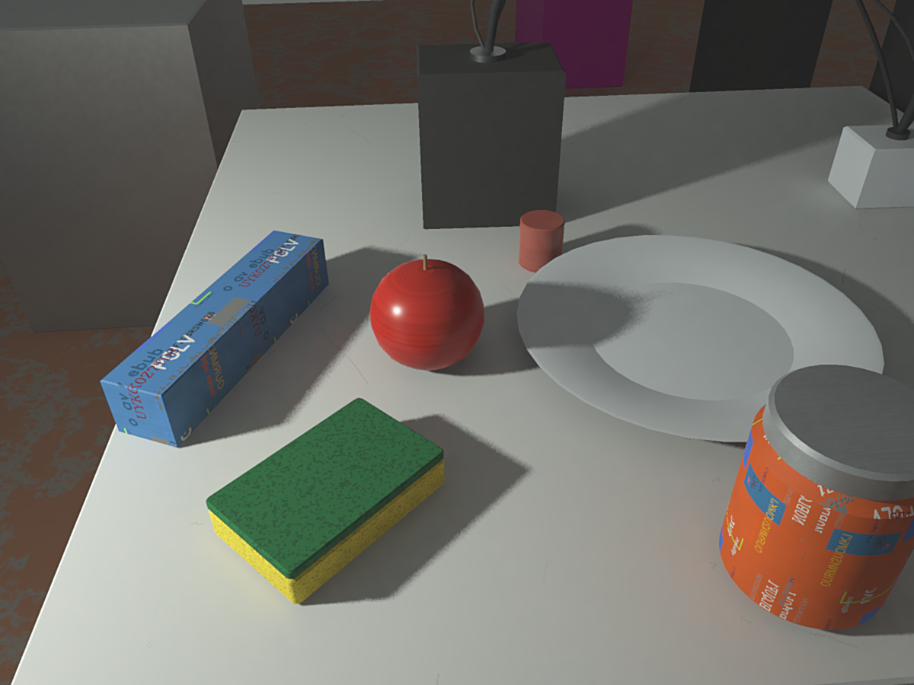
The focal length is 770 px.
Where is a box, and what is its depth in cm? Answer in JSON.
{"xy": [215, 339], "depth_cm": 47.1}
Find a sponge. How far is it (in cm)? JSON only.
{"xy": [326, 497], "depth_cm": 38.7}
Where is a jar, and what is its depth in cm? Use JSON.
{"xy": [824, 497], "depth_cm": 30.8}
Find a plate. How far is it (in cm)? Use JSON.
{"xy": [685, 330], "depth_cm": 53.6}
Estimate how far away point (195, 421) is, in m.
0.464
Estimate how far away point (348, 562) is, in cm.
38.3
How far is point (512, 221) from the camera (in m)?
0.664
